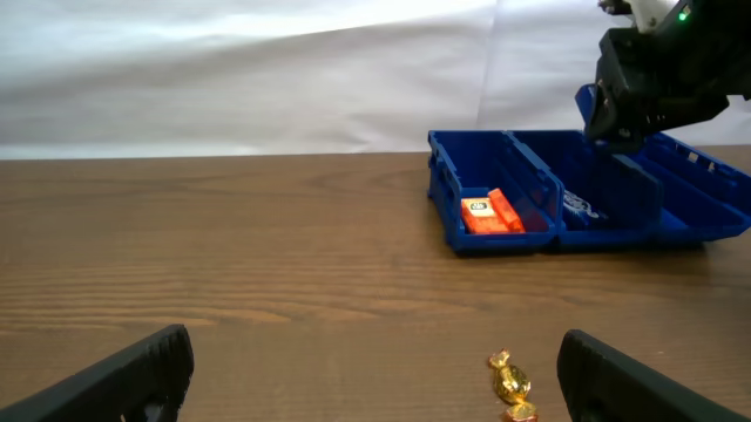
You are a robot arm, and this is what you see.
lateral correction for the gold candy at (507, 383):
8.9 centimeters to the right
Vertical gripper aim correction toward the gold candy at (507, 383) (wrist cam):
Down
the gold candy at (507, 383) depth along approach from the gripper tips:
11.4 centimeters
